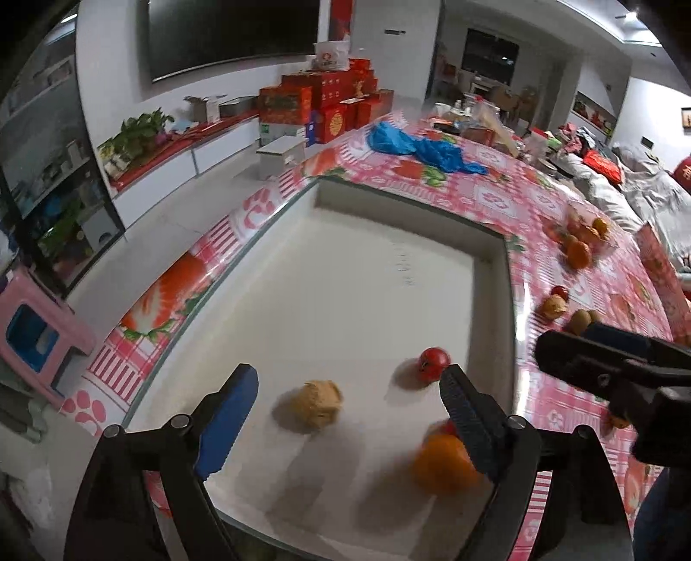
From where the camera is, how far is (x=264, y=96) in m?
1.405

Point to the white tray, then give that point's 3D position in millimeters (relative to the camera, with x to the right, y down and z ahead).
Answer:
[346,276], at (-1, -15, 224)

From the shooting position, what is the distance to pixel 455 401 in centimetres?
9.4

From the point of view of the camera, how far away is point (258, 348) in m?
0.176

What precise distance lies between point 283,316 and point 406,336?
0.092 m

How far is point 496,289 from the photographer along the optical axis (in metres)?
0.218

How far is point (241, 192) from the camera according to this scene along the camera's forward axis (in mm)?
1274

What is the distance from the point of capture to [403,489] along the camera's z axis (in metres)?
0.125

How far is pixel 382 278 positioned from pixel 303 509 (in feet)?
0.604

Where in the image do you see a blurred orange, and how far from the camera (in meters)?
(445,462), 0.115 meters

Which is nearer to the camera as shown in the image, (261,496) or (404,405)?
(261,496)

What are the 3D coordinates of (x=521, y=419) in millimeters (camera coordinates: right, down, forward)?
(58, 42, 68)

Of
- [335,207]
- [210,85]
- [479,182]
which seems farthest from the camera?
[210,85]

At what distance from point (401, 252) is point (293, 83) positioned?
1985mm

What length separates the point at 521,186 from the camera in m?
0.419

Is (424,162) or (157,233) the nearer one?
(424,162)

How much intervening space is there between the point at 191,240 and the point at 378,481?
120.7 centimetres

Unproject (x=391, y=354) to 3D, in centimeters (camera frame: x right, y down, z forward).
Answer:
(3.0, 4.1, 18.2)

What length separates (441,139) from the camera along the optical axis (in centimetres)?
51.6
